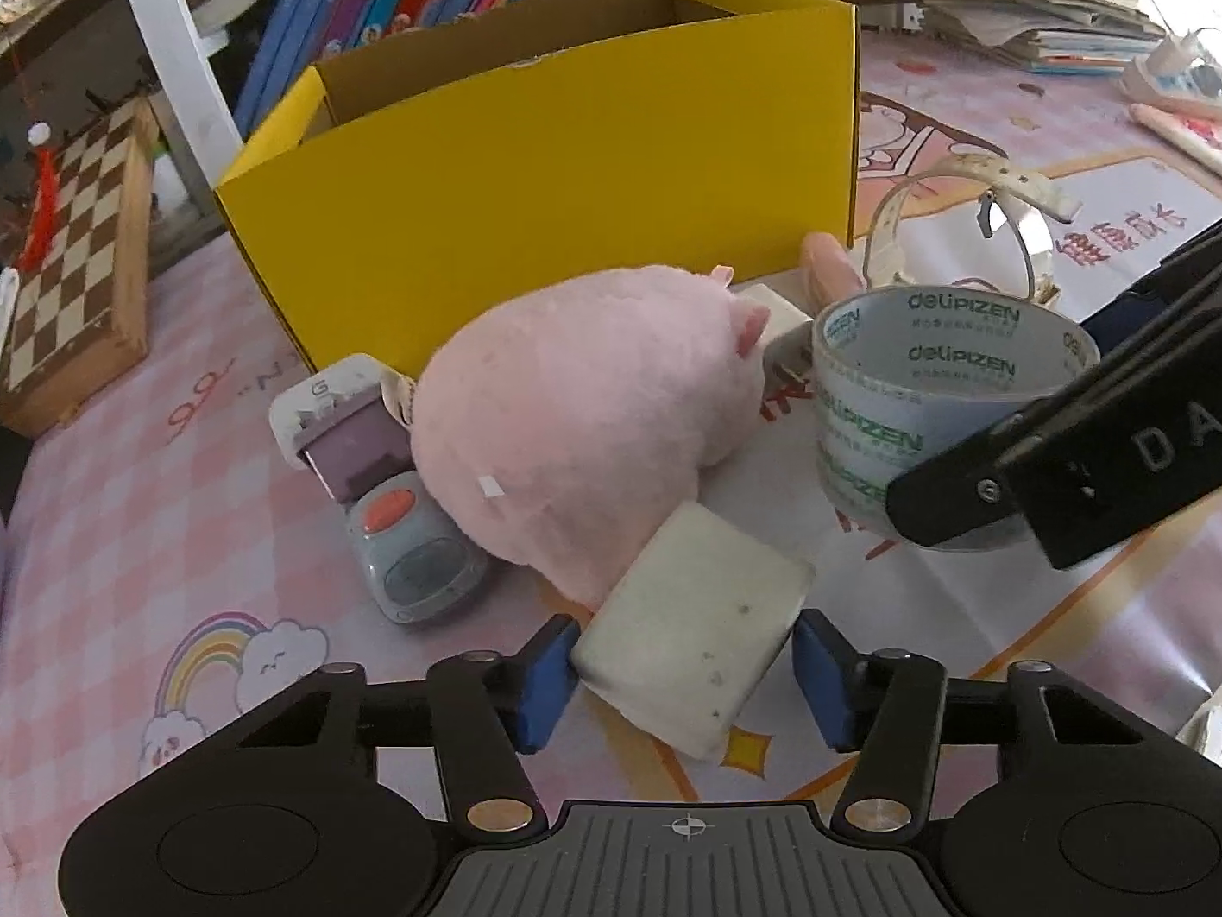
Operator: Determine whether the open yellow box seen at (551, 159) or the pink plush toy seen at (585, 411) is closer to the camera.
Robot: the pink plush toy
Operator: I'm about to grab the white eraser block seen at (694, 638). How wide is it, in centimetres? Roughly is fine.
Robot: 4 centimetres
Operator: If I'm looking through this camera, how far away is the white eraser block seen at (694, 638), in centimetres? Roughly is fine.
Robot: 14 centimetres
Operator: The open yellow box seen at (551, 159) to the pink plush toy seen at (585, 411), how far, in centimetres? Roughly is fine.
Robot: 11 centimetres
